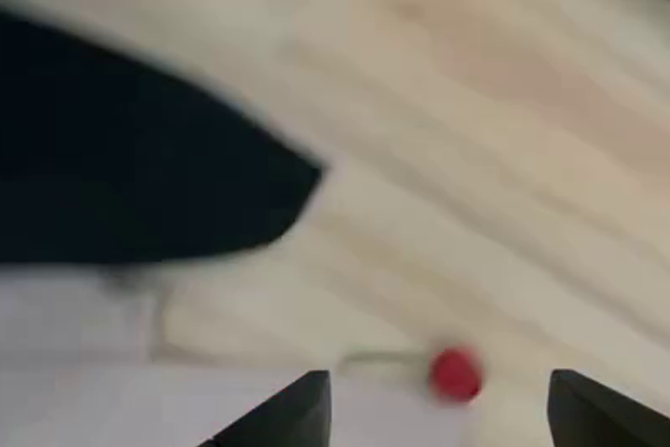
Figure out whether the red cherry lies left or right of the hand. right
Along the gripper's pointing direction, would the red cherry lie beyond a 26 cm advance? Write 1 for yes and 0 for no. 0
